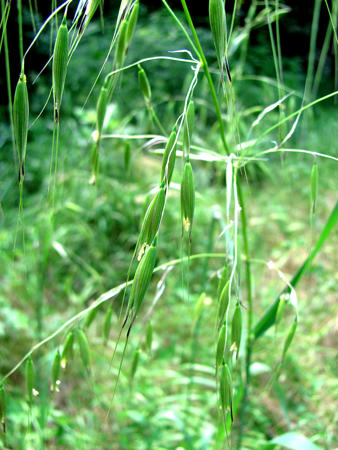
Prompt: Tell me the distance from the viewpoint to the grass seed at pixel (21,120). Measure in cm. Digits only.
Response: 12.2

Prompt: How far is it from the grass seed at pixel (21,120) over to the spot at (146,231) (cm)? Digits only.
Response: 3.9

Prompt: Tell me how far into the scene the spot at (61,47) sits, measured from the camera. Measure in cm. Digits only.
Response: 12.1

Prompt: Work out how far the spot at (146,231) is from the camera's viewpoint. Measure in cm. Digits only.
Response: 12.1

